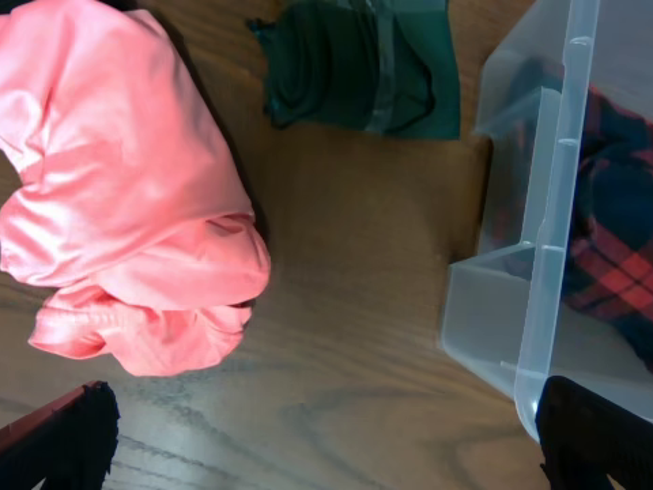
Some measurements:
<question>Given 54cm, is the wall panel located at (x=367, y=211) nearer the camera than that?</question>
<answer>Not in this picture</answer>
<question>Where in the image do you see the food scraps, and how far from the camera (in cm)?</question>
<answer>Not visible</answer>
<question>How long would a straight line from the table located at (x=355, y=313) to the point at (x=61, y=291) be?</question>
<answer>18.7cm</answer>
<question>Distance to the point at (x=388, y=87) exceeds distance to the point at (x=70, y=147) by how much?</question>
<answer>3.8cm</answer>
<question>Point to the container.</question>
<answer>(x=553, y=274)</answer>
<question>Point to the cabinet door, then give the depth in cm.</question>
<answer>No cabinet door visible</answer>
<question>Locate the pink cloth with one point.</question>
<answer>(x=125, y=204)</answer>
